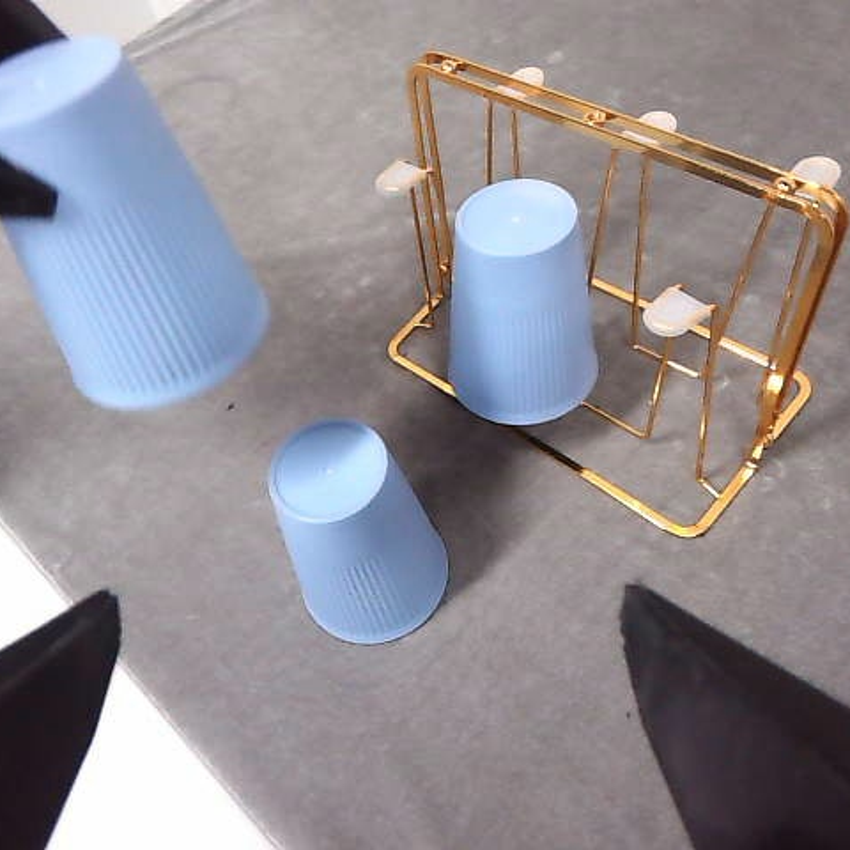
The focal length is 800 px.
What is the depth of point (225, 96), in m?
0.761
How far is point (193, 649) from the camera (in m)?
0.437
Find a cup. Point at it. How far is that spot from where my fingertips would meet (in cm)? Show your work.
Where the fingertips would meet: at (376, 614), depth ≈ 12.3 cm
Cup: at (153, 301), depth ≈ 22.9 cm
Forward = object depth - fingertip depth = 22.9 - 12.3 = 10.6 cm
Right of the fingertips ≈ -6.3 cm
Down from the fingertips ≈ -6.4 cm
Straight-line distance = √(forward² + right² + down²) = √(10.6² + (-6.3)² + (-6.4)²) = 13.9 cm
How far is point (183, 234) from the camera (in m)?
0.229
